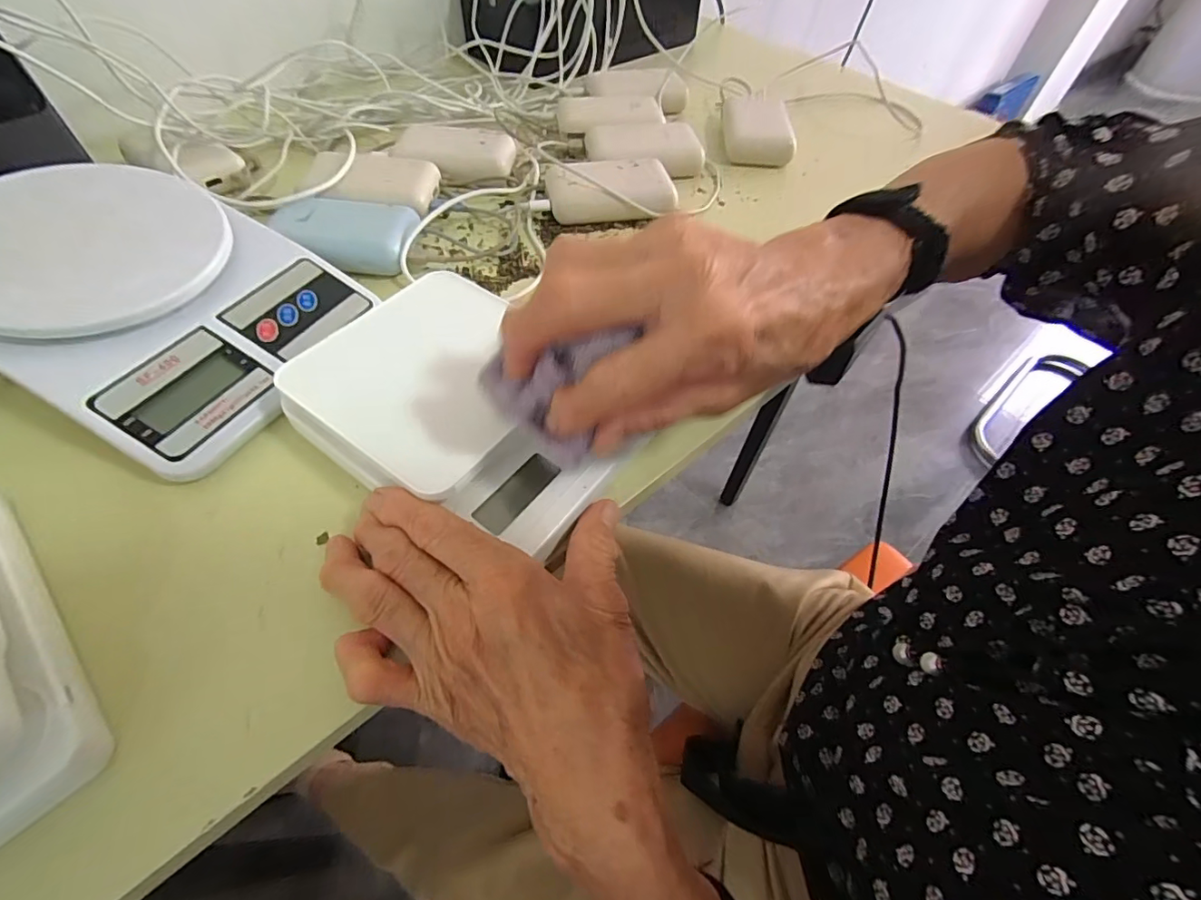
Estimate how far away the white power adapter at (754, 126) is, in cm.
50.3
